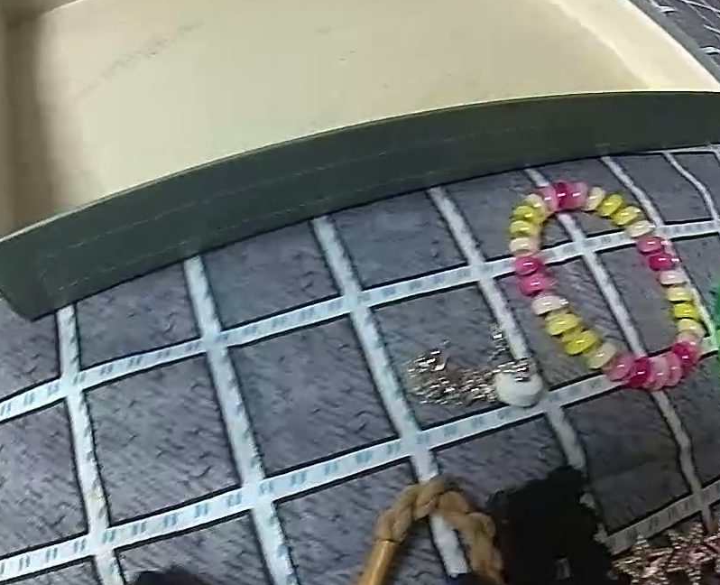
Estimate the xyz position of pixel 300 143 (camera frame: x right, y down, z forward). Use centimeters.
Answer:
(-1.4, -3.8, 13.7)

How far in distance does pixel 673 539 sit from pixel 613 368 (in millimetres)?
50

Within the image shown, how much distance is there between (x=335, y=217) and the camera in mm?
168

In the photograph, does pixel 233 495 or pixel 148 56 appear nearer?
pixel 233 495

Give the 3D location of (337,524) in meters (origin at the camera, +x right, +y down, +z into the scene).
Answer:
(-0.005, 0.052, 0.118)

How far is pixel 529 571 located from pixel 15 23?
320 mm

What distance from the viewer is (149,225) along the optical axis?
0.136 metres

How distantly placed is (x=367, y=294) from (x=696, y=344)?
104mm

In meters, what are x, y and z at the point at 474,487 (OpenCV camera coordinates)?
(0.028, 0.046, 0.126)

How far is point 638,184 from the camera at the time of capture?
7.69 inches

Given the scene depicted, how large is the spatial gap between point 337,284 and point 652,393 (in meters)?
0.097

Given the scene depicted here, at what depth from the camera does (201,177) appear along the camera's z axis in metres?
0.131

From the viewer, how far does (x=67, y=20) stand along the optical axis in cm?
23.0

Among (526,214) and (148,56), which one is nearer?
(526,214)

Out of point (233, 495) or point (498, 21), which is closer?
point (233, 495)

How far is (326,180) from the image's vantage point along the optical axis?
0.502ft

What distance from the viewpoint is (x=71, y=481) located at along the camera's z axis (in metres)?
0.117

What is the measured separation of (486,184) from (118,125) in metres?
0.128

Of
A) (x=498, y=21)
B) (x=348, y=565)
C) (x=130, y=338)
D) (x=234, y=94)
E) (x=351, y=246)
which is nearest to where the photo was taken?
(x=348, y=565)

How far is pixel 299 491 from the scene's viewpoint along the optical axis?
0.121 metres

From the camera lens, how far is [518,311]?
0.156 m

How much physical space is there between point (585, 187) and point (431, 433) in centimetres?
10.2

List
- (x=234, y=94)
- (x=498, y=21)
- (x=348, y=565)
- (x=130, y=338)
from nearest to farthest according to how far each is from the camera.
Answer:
1. (x=348, y=565)
2. (x=130, y=338)
3. (x=234, y=94)
4. (x=498, y=21)
